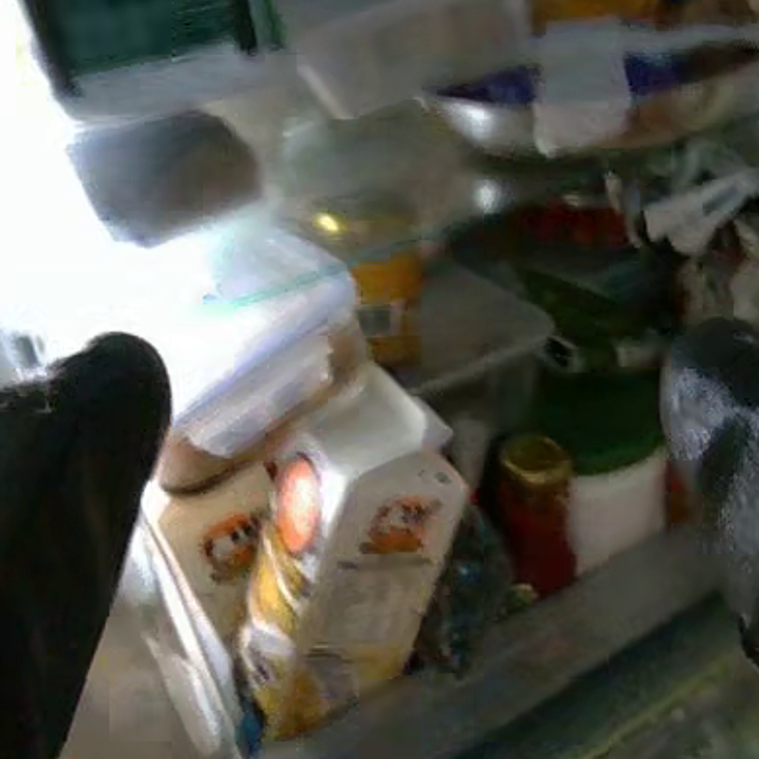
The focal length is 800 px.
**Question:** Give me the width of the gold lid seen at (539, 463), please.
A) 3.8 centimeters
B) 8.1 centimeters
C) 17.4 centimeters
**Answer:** A) 3.8 centimeters

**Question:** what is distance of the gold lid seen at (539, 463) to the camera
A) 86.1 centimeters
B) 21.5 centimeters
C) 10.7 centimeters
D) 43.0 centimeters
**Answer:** D) 43.0 centimeters

